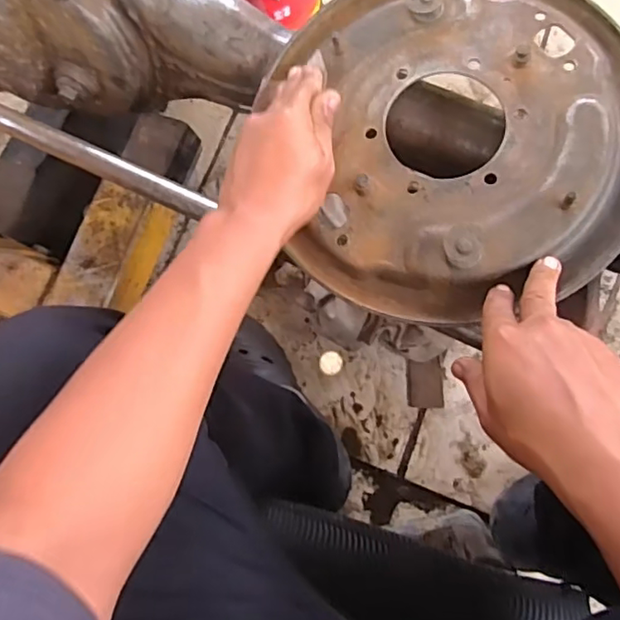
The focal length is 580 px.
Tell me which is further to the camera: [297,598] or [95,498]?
[297,598]

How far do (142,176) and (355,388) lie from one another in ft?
1.35

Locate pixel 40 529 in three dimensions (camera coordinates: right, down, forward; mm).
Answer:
(-115, 92, 274)

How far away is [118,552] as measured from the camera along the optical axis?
301 mm

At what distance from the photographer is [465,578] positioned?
513 millimetres

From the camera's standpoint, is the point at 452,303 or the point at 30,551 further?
the point at 452,303

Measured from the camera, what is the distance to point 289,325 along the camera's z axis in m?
0.81

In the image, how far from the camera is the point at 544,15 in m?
0.42

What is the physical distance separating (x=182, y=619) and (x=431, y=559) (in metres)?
0.25

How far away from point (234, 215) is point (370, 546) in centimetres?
33.5

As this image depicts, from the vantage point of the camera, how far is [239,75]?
50.0 centimetres

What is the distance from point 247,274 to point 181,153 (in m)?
0.40

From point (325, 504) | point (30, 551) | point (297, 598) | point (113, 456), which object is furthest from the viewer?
point (325, 504)

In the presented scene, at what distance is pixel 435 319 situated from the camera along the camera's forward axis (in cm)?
41.5

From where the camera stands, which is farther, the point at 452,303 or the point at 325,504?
the point at 325,504

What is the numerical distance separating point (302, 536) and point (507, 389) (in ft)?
1.01

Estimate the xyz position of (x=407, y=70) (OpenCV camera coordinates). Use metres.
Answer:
(0.079, -0.194, 0.440)

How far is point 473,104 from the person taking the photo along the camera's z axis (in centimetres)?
46.6

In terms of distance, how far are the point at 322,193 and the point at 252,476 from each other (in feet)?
1.00

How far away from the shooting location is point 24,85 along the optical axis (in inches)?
21.56

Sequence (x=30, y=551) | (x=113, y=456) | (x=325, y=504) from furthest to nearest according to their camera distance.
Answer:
1. (x=325, y=504)
2. (x=113, y=456)
3. (x=30, y=551)

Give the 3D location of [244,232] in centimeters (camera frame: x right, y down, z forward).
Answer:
(-3.9, -5.1, 36.2)

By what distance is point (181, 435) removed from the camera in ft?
1.10
